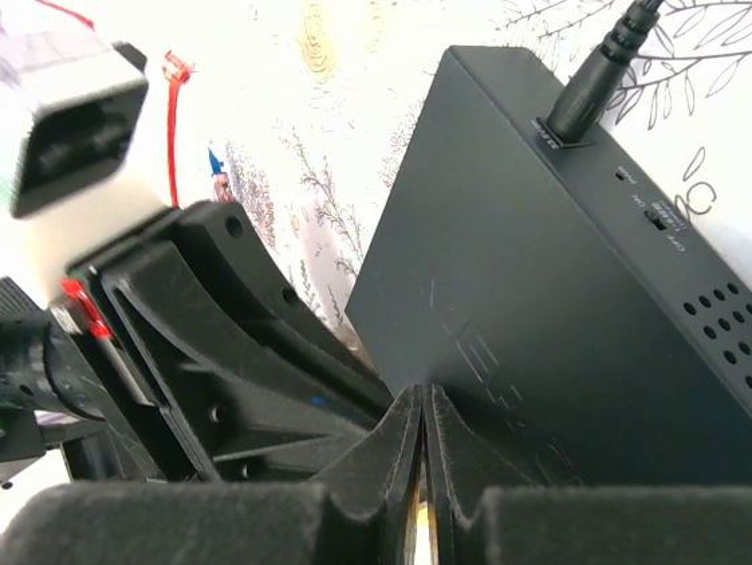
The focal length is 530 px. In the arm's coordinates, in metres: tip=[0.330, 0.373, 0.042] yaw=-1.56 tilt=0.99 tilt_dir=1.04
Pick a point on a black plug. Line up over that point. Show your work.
Black plug: at (582, 101)
Going straight down, the gripper lands at: (425, 395)
Error right in the picture ≈ 0.035 m
Error up in the picture ≈ 0.078 m
Picture right, in the arm's axes = (cos(yaw), sin(yaw)) = (cos(-1.56), sin(-1.56)) = (0.011, -1.000)
Picture up, in the arm's axes = (-sin(yaw), cos(yaw)) = (1.000, 0.011)
Move = error right × picture right + error up × picture up = 0.035 × (0.011, -1.000) + 0.078 × (1.000, 0.011) = (0.078, -0.034) m
New position = tip + move = (0.330, 0.373) + (0.078, -0.034) = (0.408, 0.339) m
Length of the move = √(0.078² + (-0.034)²) = 0.085 m
Lined up already (within 0.02 m)? 0.085 ≥ 0.02, so no
